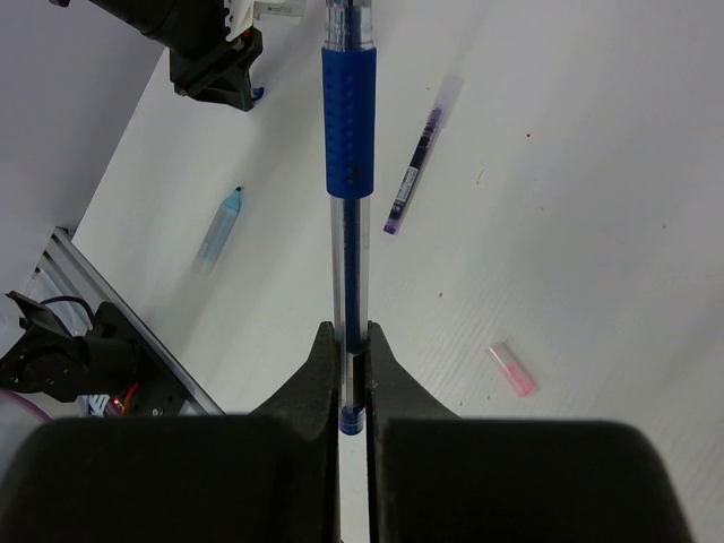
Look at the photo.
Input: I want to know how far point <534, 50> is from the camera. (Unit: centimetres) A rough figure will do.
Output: Roughly 34 cm
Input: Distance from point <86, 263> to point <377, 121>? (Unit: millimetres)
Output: Roughly 465 mm
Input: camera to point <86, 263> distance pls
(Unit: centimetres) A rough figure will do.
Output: Roughly 61 cm
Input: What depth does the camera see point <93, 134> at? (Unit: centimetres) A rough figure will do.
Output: Roughly 66 cm
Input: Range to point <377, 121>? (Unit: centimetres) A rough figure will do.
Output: Roughly 41 cm
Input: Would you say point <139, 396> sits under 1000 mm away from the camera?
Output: Yes
